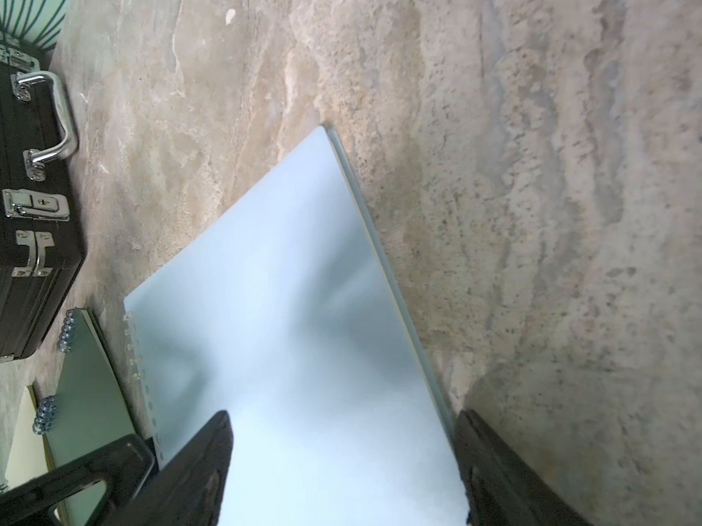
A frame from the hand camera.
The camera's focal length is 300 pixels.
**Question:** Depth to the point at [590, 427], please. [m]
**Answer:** 0.084 metres

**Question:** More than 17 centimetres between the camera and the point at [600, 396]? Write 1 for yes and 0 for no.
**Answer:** 0

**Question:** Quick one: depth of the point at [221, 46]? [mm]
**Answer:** 166 millimetres

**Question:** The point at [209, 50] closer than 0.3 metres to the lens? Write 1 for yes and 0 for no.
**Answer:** 1

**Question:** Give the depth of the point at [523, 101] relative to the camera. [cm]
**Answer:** 9.2 centimetres

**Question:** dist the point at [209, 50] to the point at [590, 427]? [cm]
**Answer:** 23.6 centimetres

